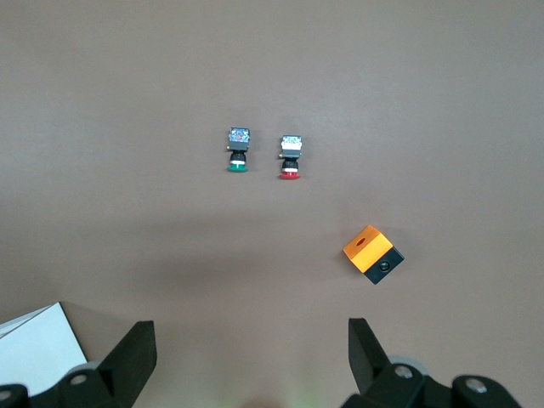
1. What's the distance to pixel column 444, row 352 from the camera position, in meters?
Roughly 0.670 m.
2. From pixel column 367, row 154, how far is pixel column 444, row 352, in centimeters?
Approximately 43.8 cm.
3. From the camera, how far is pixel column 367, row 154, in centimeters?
Estimated at 61.8 cm.
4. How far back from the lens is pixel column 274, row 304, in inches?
The depth is 26.1 in.
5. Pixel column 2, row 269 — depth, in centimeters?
It's roughly 66.0 cm from the lens.
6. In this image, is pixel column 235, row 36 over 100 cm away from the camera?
no
